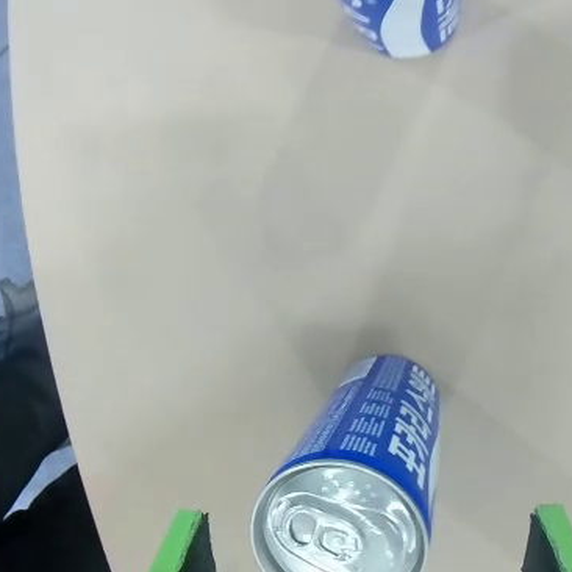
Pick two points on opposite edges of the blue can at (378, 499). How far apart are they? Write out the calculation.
Real size ≈ 4.8 cm
Edge pixels: (300, 441), (430, 538)
Size in the image = √((430 − 300)² + (538 − 441)²) = 162 px
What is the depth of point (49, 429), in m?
0.72
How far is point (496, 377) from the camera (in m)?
0.26
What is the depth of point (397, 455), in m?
0.16
